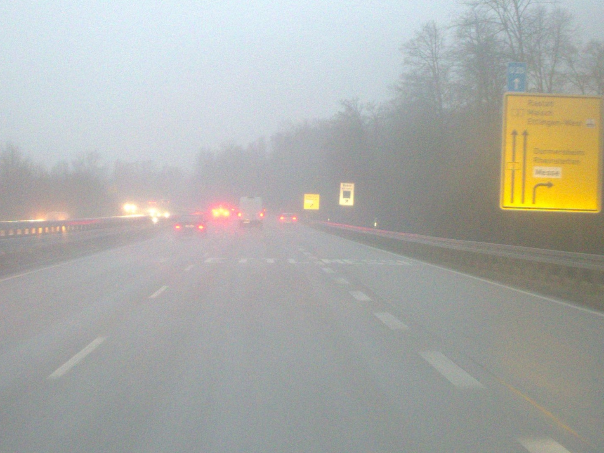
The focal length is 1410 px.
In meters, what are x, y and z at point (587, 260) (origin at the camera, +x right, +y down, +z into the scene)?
(8.53, 1.00, 42.37)

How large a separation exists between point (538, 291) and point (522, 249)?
1332 millimetres

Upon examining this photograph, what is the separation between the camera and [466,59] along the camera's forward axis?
4259cm

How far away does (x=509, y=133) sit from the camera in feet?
140

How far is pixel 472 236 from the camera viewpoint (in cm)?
4273

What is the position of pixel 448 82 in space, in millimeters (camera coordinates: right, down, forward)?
(4421, -4301, 42678)

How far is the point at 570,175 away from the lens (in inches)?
1670

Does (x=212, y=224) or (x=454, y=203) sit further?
(x=212, y=224)

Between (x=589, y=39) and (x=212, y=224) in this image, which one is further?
(x=212, y=224)

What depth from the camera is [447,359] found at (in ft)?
140

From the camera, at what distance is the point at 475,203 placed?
4270 centimetres

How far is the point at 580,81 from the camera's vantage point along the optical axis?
139 ft

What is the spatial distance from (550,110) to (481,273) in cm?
527

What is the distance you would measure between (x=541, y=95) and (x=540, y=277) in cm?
541

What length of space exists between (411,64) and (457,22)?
1.83 meters

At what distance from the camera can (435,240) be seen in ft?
140

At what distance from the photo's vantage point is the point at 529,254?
42486mm

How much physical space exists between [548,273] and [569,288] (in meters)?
0.75

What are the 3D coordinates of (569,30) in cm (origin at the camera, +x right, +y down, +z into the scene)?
(792, -578, 4213)

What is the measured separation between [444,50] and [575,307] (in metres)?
8.56
